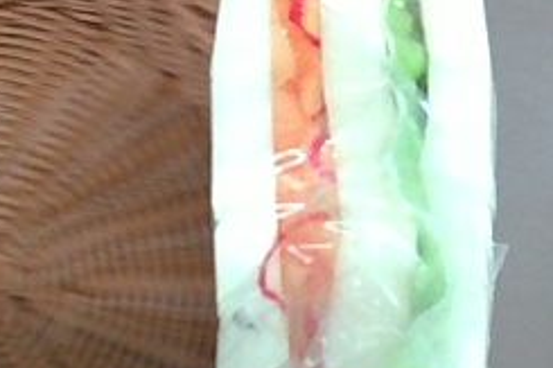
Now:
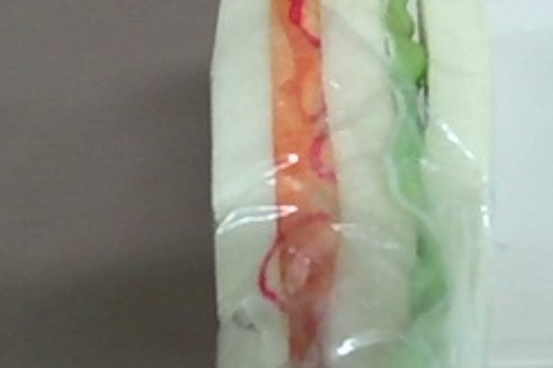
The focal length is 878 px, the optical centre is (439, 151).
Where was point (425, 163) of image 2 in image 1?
moved
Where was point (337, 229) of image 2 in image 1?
moved
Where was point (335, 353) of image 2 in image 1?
moved
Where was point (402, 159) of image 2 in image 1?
moved
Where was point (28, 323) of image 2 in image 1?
[538, 367]
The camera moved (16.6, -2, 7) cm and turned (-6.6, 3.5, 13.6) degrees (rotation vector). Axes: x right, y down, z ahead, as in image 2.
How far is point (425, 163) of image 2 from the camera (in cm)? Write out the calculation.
In image 1: it moved, so can't triangulate
Depth by eye ≈ 14.1 cm
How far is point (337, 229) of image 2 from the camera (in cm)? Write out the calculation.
In image 1: it moved, so can't triangulate
Depth by eye ≈ 13.1 cm
